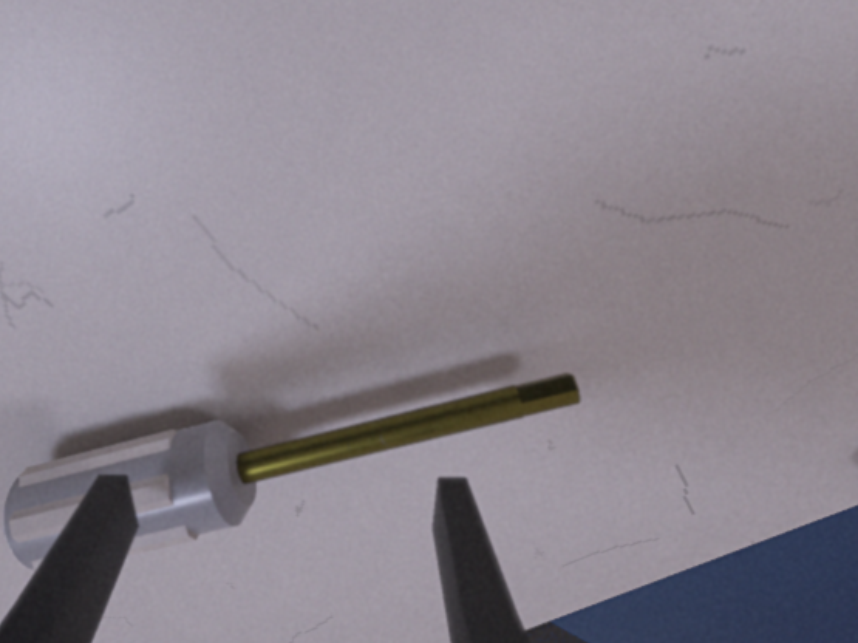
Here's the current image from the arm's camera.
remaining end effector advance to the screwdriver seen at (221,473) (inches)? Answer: 0.4 inches.
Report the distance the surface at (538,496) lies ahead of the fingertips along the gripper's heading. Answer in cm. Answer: Close to 2.9 centimetres.
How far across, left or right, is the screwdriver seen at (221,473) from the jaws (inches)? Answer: Estimate: 0.5 inches left.
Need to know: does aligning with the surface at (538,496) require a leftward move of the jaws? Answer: no
